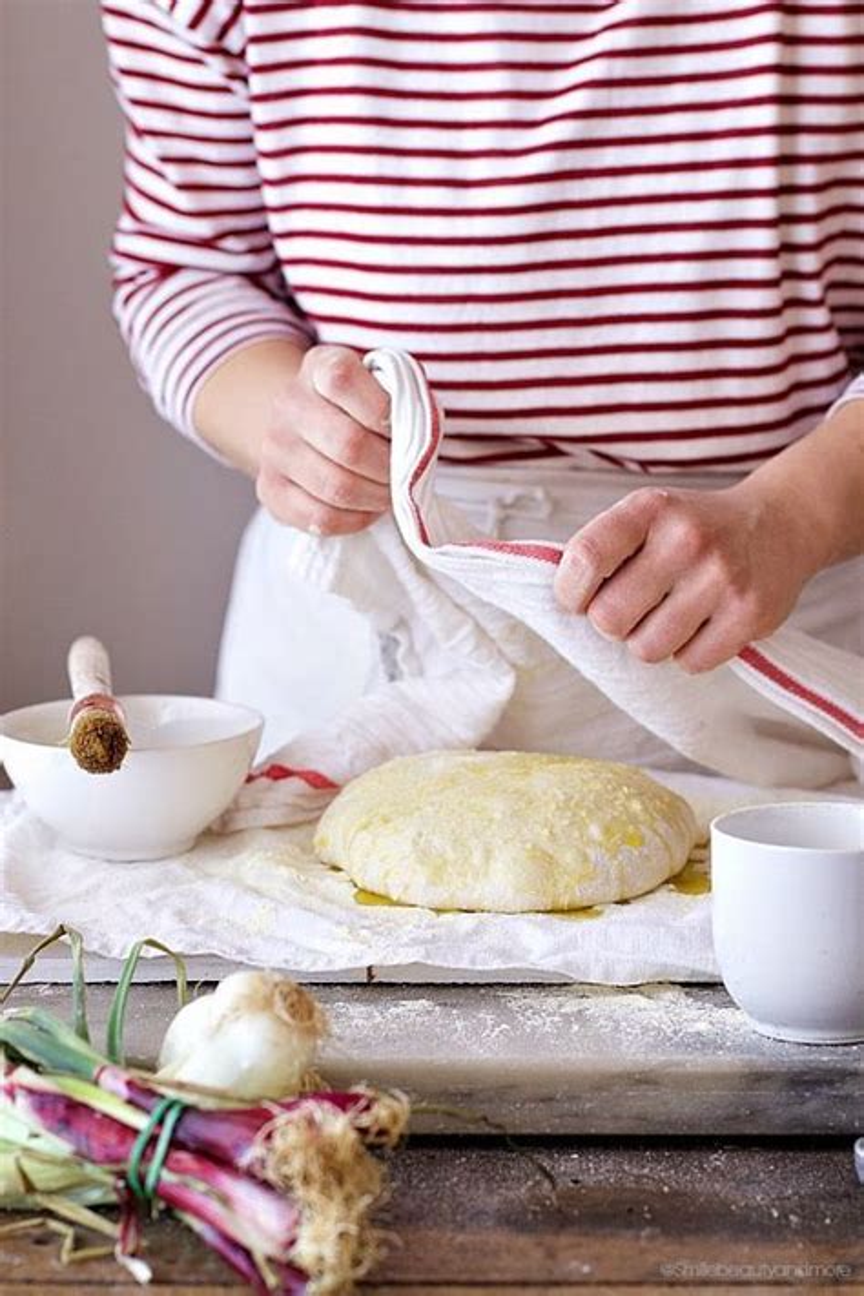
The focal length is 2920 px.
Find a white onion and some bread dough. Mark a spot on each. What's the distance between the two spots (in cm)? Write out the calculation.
White onion: at (245, 1038), depth: about 131.6 cm
Bread dough: at (505, 832), depth: about 161.8 cm
Gap across the image: about 14.5 cm
Depth gap = 161.8 - 131.6 = 30.2 cm
Total distance = sqrt(gap across the image^2 + depth gap^2) = sqrt(14.5^2 + 30.2^2) = 33.5 cm
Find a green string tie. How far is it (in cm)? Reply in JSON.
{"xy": [161, 1149], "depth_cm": 127.4}
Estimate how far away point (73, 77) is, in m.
2.244
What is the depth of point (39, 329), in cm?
229.1
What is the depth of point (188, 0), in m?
1.898
